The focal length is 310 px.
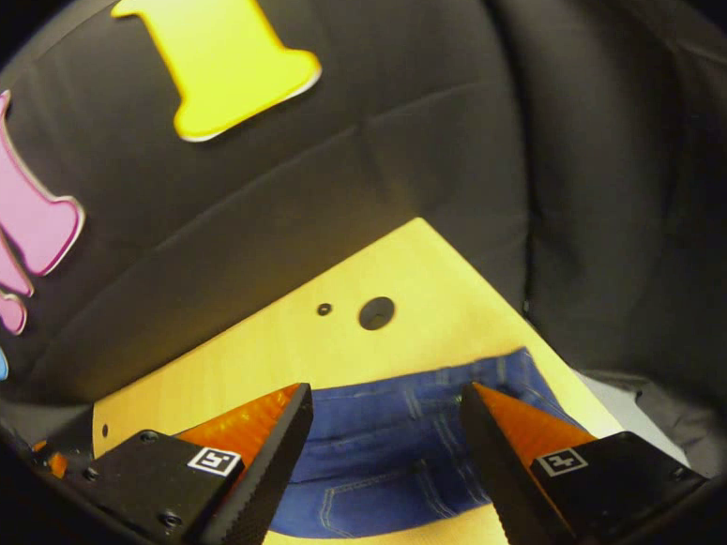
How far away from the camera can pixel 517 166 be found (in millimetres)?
498

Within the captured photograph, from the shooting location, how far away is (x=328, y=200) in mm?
404

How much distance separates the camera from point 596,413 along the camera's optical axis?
0.220 metres

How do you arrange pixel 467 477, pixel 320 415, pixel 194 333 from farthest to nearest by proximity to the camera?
1. pixel 194 333
2. pixel 320 415
3. pixel 467 477

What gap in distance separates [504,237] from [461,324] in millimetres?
377

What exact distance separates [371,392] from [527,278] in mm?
684

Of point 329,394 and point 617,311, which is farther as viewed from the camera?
point 617,311

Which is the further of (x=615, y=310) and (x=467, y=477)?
(x=615, y=310)

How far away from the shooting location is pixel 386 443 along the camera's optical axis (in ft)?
0.920

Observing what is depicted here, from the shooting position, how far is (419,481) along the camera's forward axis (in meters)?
0.233

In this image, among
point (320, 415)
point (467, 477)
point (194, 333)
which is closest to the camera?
point (467, 477)

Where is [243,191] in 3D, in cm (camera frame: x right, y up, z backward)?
(-14.9, 11.1, -33.8)

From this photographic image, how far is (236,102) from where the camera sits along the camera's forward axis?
0.816 feet

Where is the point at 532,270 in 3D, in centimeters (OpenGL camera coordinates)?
(47.9, 0.3, -75.9)

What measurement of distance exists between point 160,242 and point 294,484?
0.380 meters

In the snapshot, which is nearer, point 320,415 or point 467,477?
point 467,477

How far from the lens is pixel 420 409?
11.70 inches

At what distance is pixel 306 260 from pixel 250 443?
15.62 inches

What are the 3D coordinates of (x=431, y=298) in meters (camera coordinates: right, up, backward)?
(0.094, -0.042, -0.412)

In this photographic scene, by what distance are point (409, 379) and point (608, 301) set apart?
0.650 metres

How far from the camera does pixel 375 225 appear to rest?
1.550 ft

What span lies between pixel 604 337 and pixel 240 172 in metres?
1.043

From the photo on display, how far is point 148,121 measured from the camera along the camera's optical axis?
21.9 centimetres
